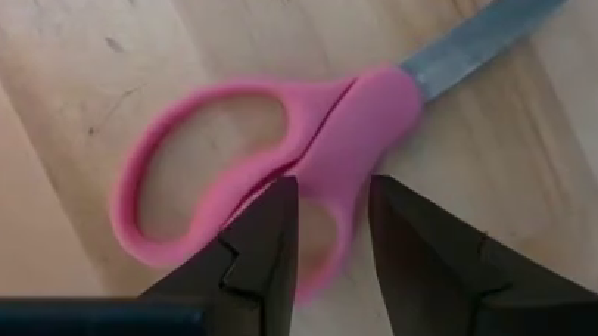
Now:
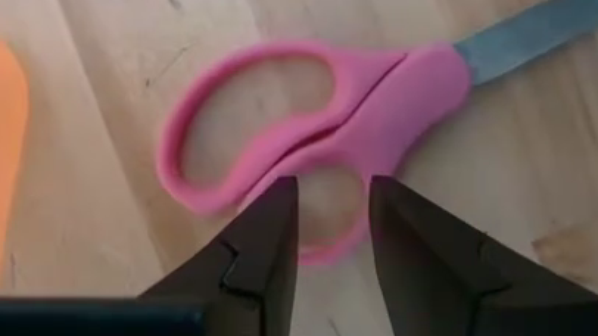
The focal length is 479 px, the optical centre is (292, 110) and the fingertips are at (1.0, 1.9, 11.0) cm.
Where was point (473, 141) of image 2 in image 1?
[430, 159]
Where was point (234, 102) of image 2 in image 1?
[186, 149]
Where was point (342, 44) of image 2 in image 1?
[291, 78]
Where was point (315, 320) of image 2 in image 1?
out of view
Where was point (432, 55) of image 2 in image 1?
[380, 76]
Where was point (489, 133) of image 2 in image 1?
[444, 149]
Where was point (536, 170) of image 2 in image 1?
[492, 182]
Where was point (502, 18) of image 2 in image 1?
[443, 33]
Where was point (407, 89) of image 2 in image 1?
[360, 113]
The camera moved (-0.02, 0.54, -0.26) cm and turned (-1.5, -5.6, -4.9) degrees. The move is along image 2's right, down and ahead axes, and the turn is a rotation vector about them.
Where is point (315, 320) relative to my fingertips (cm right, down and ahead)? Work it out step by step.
Same point in image 1: out of view, so can't triangulate
Depth by eye ≈ 12.0 cm
Right of the camera = (x - centre x) * depth / focal length = (315 - 292) * 12.0 / 479 = 0.6 cm
Down from the camera = (y - centre y) * depth / focal length = (320 - 110) * 12.0 / 479 = 5.3 cm
Offset = (right, down, depth) - fingertips = (0.6, 5.3, 12.0) - (1.0, 1.9, 11.0) = (-0.4, 3.4, 1.0) cm
Is that point where the fingertips would close? no
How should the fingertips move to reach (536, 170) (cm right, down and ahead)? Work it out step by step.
Same point in image 1: (492, 182)
Lens distortion: small
Without the rotation = (492, 182) rotated by (1.5, 5.6, 4.9) degrees = (542, 192)
Parallax in y = 192 - 170 = 22 px
Pixels from centre = 192 - 110 = 82 px
Depth = (focal length * move down - pixels from centre * move ahead) / parallax = (479 * 0.54 - 82 * (-0.26)) / 22 = (258.66 - (-21.32)) / 22 = 279.98 / 22 = 12.7 cm
Right of the camera = (x - centre x) * depth / focal length = (536 - 292) * 12.7 / 479 = 6.5 cm
Down from the camera = (y - centre y) * depth / focal length = (170 - 110) * 12.7 / 479 = 1.6 cm
Offset = (right, down, depth) - fingertips = (6.5, 1.6, 12.7) - (1.0, 1.9, 11.0) = (5.5, -0.3, 1.7) cm
Is that point where the fingertips would close? no
